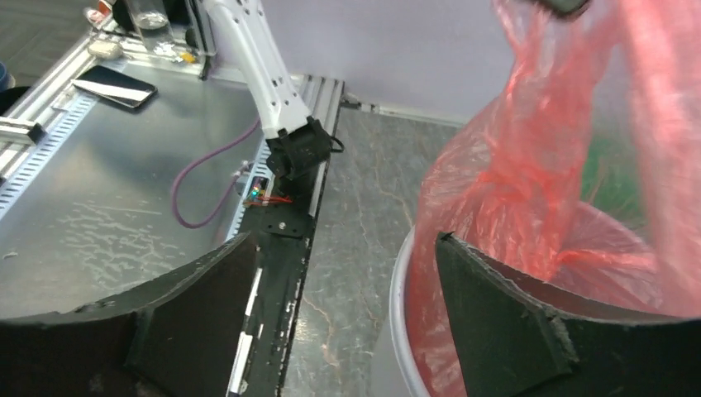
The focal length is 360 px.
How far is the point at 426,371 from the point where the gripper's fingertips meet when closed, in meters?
0.136

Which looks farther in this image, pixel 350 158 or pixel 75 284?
pixel 350 158

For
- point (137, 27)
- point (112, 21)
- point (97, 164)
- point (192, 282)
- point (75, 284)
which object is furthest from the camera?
point (112, 21)

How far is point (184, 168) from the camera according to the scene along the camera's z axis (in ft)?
2.043

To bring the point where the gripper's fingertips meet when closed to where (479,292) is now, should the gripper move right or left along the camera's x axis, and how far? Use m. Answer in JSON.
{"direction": "right", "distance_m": 0.038}

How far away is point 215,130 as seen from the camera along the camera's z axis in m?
0.684

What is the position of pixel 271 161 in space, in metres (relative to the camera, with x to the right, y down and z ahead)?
(-0.115, -0.057, 0.534)

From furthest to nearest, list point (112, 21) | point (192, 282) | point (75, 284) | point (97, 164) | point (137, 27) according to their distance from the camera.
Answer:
point (112, 21) → point (137, 27) → point (97, 164) → point (75, 284) → point (192, 282)

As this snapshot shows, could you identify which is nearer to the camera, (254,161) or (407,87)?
(254,161)

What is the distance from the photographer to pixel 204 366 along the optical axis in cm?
9.5

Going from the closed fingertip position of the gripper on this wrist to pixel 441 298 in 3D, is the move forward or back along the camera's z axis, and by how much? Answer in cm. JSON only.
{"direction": "forward", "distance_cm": 10.6}

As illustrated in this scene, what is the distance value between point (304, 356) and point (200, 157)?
15.39 inches

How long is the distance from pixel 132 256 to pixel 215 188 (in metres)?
0.161

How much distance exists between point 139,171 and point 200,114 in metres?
0.165

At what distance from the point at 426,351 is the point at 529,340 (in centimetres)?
18.1

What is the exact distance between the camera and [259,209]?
23.24 inches

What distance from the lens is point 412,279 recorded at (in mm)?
265

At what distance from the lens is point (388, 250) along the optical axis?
0.579 metres

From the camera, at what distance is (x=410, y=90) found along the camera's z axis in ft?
2.635

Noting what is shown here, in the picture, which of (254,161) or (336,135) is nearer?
(254,161)

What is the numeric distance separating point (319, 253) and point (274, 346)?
15.2 cm

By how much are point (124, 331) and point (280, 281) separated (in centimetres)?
47.9

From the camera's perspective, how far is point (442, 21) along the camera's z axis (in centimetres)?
66.8

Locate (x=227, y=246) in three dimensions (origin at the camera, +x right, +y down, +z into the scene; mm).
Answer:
(-42, 16, 123)

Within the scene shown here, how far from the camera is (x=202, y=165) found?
0.633 metres

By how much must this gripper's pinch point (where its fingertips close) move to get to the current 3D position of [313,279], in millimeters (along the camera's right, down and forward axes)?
(-51, 103, 389)

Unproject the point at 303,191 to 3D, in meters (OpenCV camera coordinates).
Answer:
(-0.075, -0.014, 0.598)
